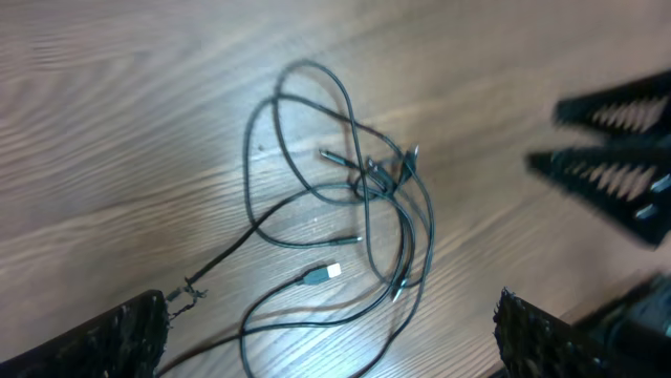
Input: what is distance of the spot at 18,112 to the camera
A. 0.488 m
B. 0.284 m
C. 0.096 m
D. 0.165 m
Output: B. 0.284 m
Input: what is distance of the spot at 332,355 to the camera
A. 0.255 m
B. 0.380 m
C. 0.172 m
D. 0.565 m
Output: B. 0.380 m
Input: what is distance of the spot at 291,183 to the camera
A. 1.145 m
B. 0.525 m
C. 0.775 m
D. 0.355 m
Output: D. 0.355 m
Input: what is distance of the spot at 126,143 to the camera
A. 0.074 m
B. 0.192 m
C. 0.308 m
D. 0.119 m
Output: C. 0.308 m
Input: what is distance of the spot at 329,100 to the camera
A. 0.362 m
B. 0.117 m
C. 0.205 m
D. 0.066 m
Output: A. 0.362 m
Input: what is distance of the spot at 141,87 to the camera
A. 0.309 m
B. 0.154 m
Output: A. 0.309 m
